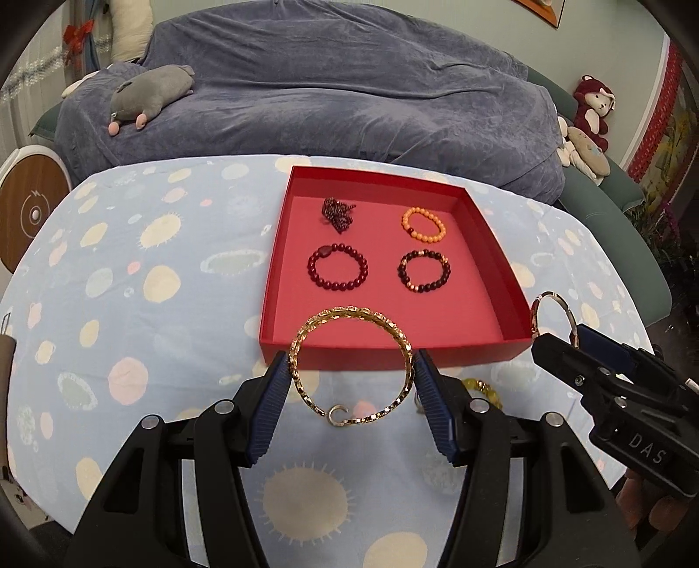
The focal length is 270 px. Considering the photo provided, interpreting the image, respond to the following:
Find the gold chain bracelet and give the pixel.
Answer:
(350, 363)

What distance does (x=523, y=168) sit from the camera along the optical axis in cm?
87.7

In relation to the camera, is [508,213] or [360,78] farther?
[360,78]

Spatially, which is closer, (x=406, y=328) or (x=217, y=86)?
(x=406, y=328)

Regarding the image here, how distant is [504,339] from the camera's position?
25.4cm

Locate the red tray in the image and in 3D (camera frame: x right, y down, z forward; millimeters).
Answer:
(494, 245), at (168, -45, 282)

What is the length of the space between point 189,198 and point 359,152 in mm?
617

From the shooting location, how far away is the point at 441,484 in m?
0.16

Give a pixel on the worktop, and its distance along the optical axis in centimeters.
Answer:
(131, 306), 20.9 centimeters

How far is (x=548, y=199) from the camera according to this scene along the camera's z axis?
960 millimetres

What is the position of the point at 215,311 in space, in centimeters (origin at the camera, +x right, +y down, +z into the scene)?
(-12.5, 2.5, 22.7)

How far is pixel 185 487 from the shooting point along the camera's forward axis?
12.9 cm

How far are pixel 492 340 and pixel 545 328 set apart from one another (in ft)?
0.33

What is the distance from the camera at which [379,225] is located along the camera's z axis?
0.33 metres

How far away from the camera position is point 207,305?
22.9cm

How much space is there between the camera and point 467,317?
266mm

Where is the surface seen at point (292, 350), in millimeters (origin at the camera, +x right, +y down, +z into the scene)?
(-28, 32, 126)

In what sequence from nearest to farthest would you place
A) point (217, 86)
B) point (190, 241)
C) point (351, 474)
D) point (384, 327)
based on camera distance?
point (384, 327)
point (351, 474)
point (190, 241)
point (217, 86)

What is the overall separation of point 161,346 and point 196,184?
0.27 meters

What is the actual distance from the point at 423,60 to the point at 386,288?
1.27m
